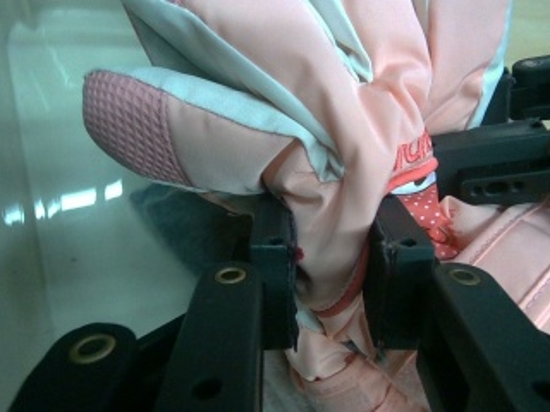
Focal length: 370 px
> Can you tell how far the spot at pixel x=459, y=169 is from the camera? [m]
0.092 meters or so.
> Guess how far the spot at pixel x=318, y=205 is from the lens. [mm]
Looks like 85 millimeters.
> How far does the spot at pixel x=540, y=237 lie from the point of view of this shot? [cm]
It's 8.9 centimeters away.
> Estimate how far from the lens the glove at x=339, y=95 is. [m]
Approximately 0.076 meters.
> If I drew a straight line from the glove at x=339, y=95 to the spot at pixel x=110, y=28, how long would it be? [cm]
approx 16.8 centimeters
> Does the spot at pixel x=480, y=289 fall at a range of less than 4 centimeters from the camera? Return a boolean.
false
